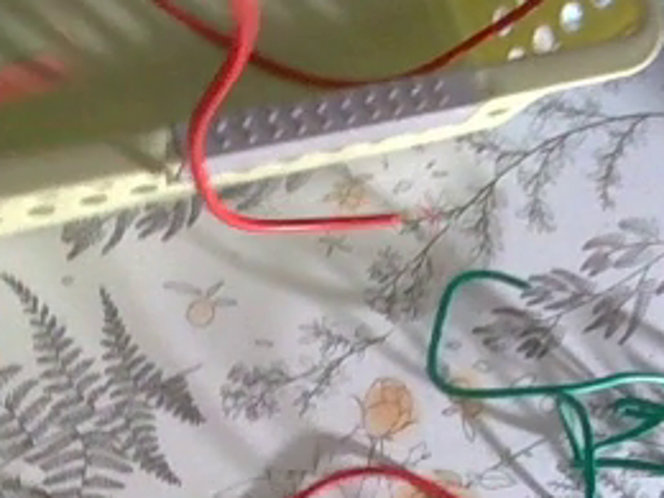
> Work out how far the spot at 231,371 is from the camera's viewpoint. Use mm.
299
> Is it more than 200 mm from the camera to the spot at 88,62? Yes or no?
Yes
> Check whether the distance from the camera to the spot at 644,197 is below 500 mm. Yes or no?
Yes
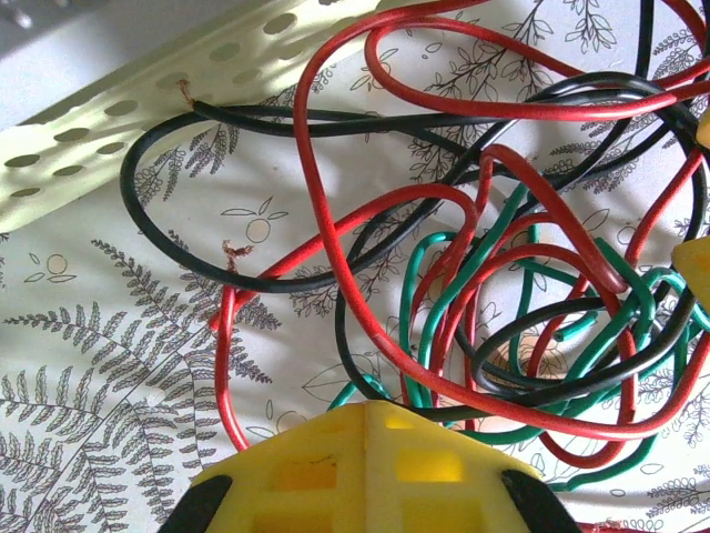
> Work out how far the spot at 639,298 is from the camera's viewpoint. Use mm.
92
> Is it more than 70 mm from the camera to the spot at 191,185? Yes or no?
Yes
> Check whether the distance from the camera to the spot at 192,81 is below 200 mm. Yes or no?
Yes
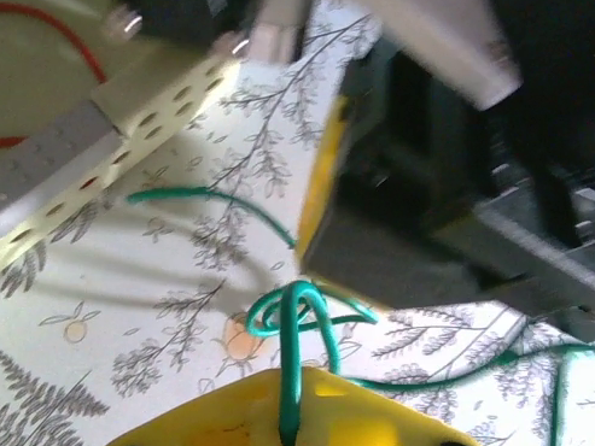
> Work out how far the spot at 412,270 is from the camera's viewpoint. Use mm.
120
> Is it more than 500 mm from the camera to the spot at 287,127? Yes or no?
No
> Check whether the distance from the camera to the spot at 89,1 is below 300 mm. Yes or no?
Yes
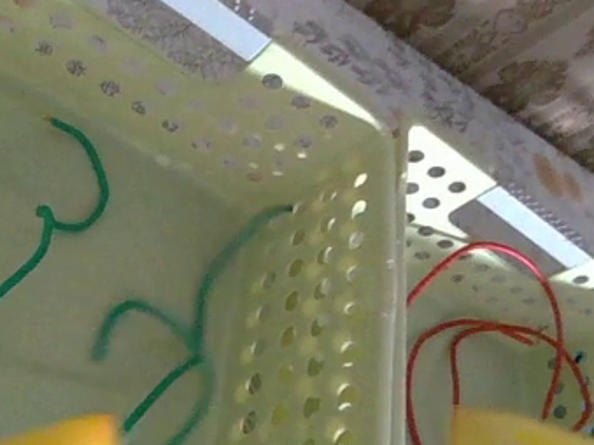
> Work out how far the spot at 433,284 is from the camera's viewpoint. Use mm.
381
> Is it more than 830 mm from the camera to the spot at 559,289? Yes or no?
No
> Check whether the distance from the camera to the spot at 233,417 is below 110 mm. Yes or no?
No
